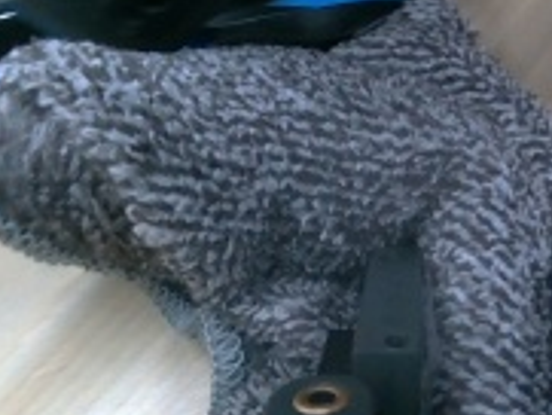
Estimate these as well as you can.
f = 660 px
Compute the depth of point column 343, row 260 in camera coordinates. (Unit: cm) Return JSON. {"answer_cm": 9.2}
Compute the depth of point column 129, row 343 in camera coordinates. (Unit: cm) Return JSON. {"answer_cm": 12.8}
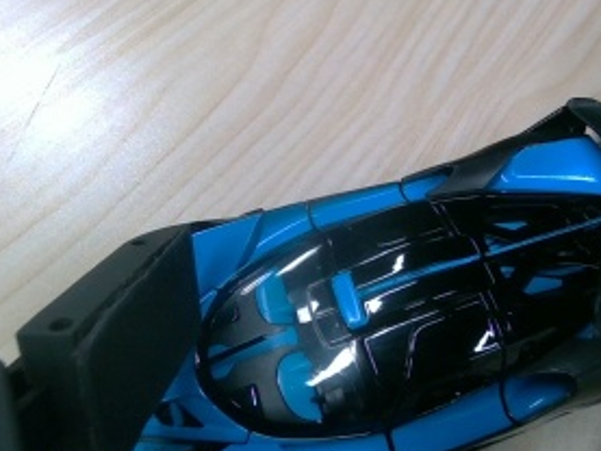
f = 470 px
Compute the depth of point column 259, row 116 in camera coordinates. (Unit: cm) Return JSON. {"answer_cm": 16.6}
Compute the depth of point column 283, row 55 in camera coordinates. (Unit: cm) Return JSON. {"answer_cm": 18.3}
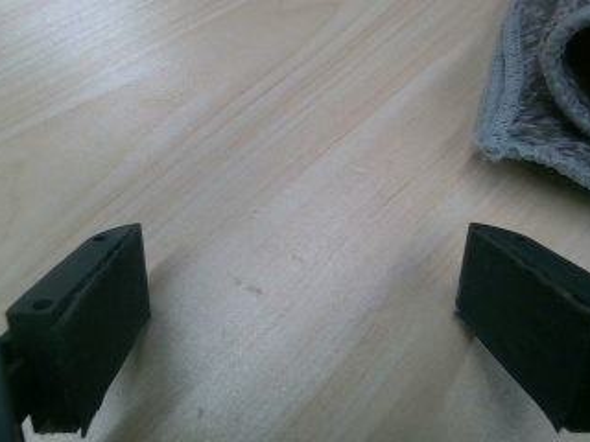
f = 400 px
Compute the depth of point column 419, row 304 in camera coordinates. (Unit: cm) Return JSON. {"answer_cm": 10.7}
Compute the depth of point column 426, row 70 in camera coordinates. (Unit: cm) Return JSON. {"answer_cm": 15.1}
